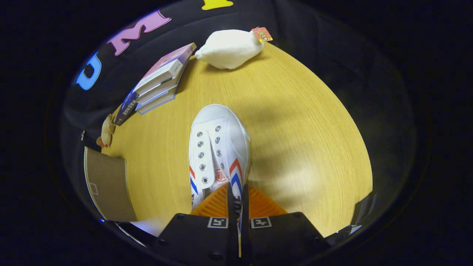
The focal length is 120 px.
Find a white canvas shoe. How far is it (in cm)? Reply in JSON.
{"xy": [217, 147], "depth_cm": 15.4}
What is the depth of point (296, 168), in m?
0.16
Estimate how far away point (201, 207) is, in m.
0.09
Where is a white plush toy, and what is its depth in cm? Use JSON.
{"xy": [229, 47], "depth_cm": 19.4}
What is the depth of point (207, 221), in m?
0.06
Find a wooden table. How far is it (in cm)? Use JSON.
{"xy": [295, 122], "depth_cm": 18.5}
